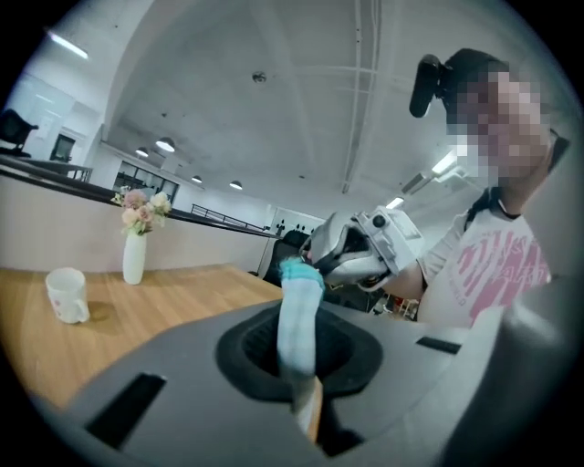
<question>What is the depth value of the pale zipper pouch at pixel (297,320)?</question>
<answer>7.1cm</answer>
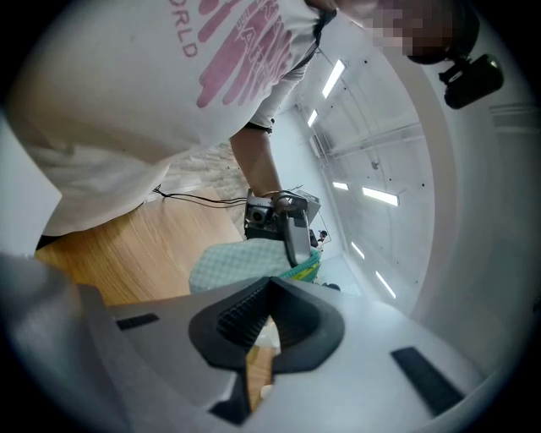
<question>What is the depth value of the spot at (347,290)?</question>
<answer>433.2cm</answer>
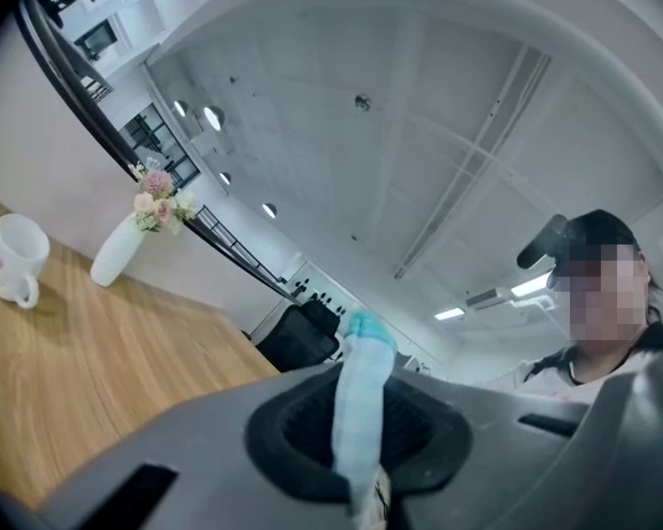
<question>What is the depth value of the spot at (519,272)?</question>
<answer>213.3cm</answer>
